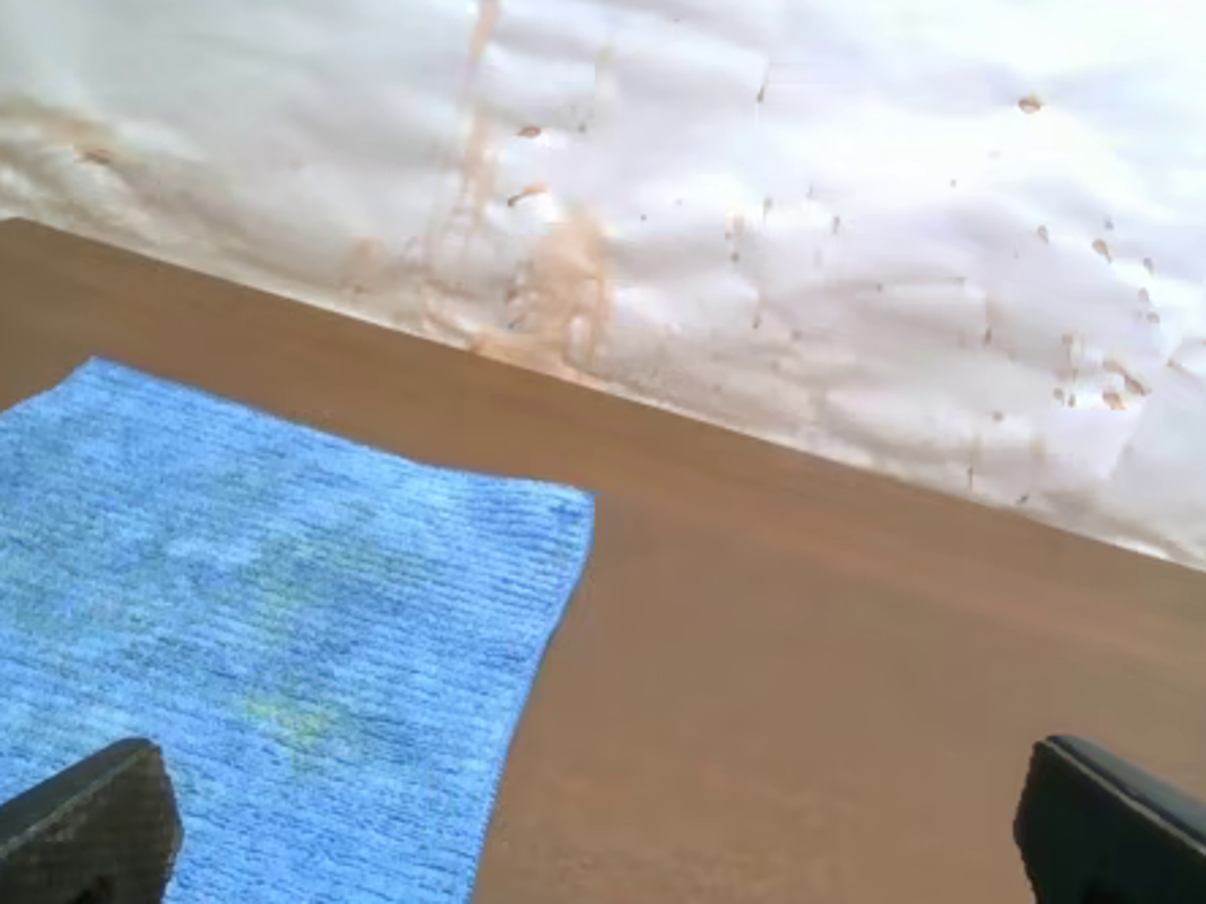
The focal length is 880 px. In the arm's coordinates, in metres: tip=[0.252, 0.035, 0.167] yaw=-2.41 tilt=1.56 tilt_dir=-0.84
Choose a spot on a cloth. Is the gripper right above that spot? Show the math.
Cloth: pixel (107, 628)
Going straight down, the gripper lands: below the picture
Gap right in the picture ≈ -0.151 m
Gap up in the picture ≈ 0.183 m
Picture right, in the arm's axes = (cos(yaw), sin(yaw)) = (cos(-2.41), sin(-2.41)) = (-0.744, -0.668)
Picture up, in the arm's axes = (-sin(yaw), cos(yaw)) = (0.668, -0.744)
Move = gap right × picture right + gap up × picture up = -0.151 × (-0.744, -0.668) + 0.183 × (0.668, -0.744) = (0.235, -0.035) m
Goal = tip + move = (0.252, 0.035) + (0.235, -0.035) = (0.487, 0.000) m
Length of the move = √(0.235² + (-0.035)²) = 0.238 m
Lined up (within 0.02 m)? 0.238 ≥ 0.02, so no
